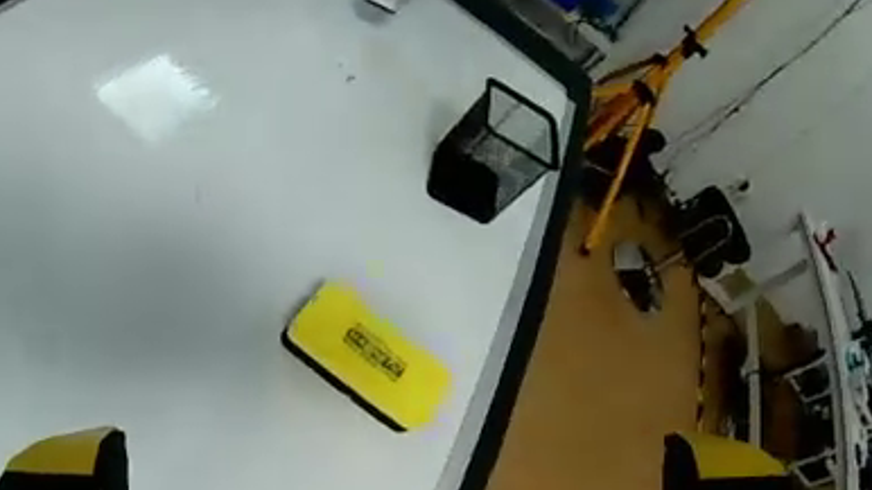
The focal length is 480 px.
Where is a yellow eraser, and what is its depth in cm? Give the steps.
Position in the image: (335, 335)
Opposite edges: (305, 307), (434, 410)
Span in pixels = √((434 − 305)² + (410 − 307)²) = 165 px
True span ≈ 11.1 cm
Distance from the camera = focal length × true span / span in pixels = 480 × 11.1 / 165 = 32.3 cm
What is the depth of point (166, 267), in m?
0.290
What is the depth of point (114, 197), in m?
0.294
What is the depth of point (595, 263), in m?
1.856
